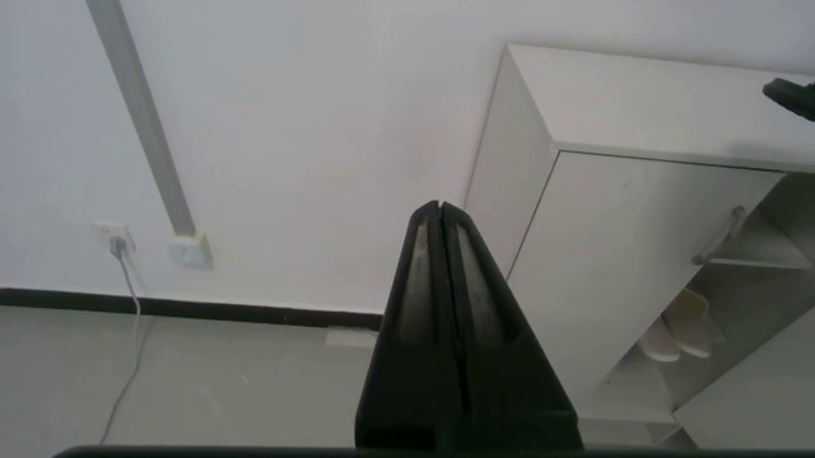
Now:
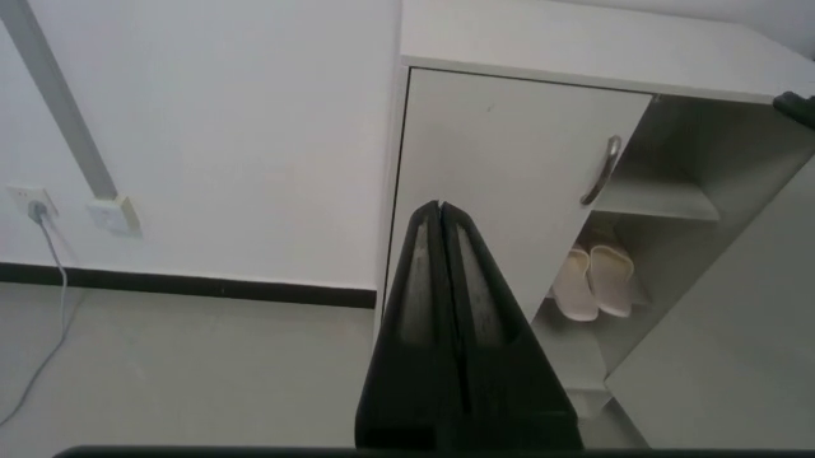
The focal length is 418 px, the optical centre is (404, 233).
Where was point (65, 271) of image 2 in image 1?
[138, 301]
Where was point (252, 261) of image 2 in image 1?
[319, 291]
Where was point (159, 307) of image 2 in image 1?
[226, 335]
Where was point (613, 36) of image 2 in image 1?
[726, 102]
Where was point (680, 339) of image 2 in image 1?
[765, 381]
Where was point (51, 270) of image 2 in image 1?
[126, 300]
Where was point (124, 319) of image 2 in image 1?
[193, 348]
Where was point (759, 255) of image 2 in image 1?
out of view
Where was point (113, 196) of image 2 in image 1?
[192, 233]
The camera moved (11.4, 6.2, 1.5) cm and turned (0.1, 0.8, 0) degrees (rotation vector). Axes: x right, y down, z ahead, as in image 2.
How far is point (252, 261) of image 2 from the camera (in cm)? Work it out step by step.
Same point in image 1: (319, 291)
Lens distortion: small
Corrected for the turn = (319, 291) rotated by (-0.1, -0.8, 0) degrees = (313, 292)
Shift in x = 313 − 252 = 61 px
Pixels from centre = 313 − 404 = -91 px
Depth = (focal length × move right − pixels from centre × move ahead) ÷ shift = (418 × 11.4 − (-91) × 1.5) ÷ 61 = (4765.2 − (-136.5)) ÷ 61 = 4901.7 ÷ 61 = 80.4 cm
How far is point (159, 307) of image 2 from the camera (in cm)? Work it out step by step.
Same point in image 1: (226, 335)
Lens distortion: small
Corrected for the turn = (226, 335) rotated by (-0.1, -0.8, 0) degrees = (219, 336)
Shift in x = 219 − 159 = 60 px
Pixels from centre = 219 − 404 = -185 px
Depth = (focal length × move right − pixels from centre × move ahead) ÷ shift = (418 × 11.4 − (-185) × 1.5) ÷ 60 = (4765.2 − (-277.5)) ÷ 60 = 5042.7 ÷ 60 = 84.0 cm
